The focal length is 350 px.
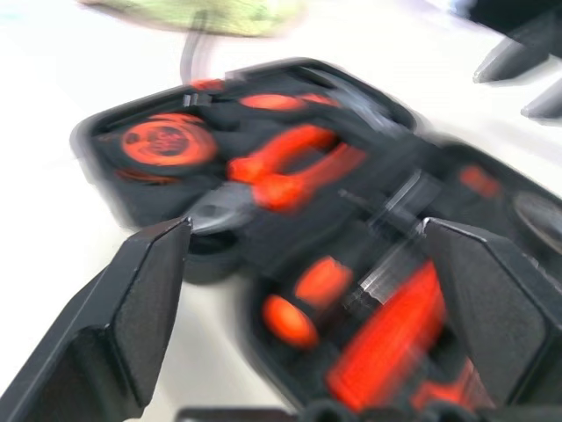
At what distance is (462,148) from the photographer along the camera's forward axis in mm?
243

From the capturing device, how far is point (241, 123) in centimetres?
20.7

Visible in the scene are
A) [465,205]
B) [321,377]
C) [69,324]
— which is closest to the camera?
[69,324]

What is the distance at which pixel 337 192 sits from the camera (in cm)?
18.5

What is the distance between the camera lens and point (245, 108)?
0.705 feet

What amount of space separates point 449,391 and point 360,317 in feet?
0.14

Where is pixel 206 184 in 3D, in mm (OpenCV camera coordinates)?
(-37, -15, 176)

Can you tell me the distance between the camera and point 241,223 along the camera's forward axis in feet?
0.53

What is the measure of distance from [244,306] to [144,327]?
0.08m

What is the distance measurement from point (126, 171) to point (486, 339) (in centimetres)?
16.5

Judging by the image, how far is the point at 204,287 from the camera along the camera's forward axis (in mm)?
151

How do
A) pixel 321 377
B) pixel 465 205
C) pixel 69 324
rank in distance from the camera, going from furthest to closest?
pixel 465 205
pixel 321 377
pixel 69 324

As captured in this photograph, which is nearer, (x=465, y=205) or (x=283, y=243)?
(x=283, y=243)

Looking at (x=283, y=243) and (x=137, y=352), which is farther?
(x=283, y=243)

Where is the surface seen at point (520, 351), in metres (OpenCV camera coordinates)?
(0.045, 0.026, 0.064)

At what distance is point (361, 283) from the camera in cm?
15.6

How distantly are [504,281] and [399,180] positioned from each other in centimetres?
13.8

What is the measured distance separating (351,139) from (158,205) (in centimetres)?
12.2

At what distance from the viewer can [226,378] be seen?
0.13 metres

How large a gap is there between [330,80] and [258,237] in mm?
164

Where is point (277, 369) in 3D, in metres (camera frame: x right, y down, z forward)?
(-0.001, 0.059, 0.131)

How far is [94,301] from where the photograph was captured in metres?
0.06

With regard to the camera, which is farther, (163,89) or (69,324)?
(163,89)
